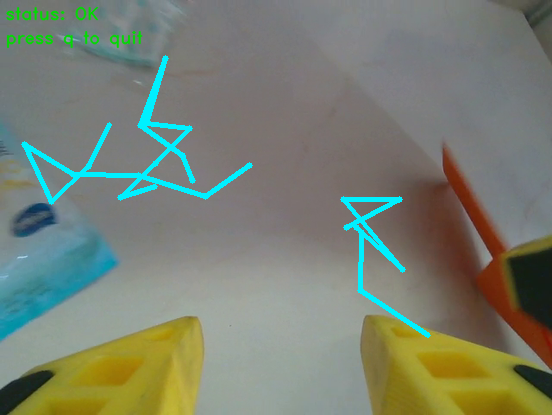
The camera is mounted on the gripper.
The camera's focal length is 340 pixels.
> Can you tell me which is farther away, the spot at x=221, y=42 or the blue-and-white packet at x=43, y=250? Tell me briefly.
The spot at x=221, y=42 is further away.
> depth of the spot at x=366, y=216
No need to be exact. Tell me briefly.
Its depth is about 30 centimetres.
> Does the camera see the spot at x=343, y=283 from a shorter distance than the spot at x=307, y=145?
yes
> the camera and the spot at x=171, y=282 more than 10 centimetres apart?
yes
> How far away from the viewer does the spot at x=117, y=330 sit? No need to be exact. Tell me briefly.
20 centimetres from the camera.
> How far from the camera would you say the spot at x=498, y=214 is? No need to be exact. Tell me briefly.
It's about 37 centimetres away.
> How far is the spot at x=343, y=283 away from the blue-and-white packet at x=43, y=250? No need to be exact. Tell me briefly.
The distance is about 20 centimetres.
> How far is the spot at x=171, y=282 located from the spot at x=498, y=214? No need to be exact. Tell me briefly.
Estimated: 35 centimetres.
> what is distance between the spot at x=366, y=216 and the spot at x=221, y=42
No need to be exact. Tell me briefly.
Straight line: 21 centimetres.
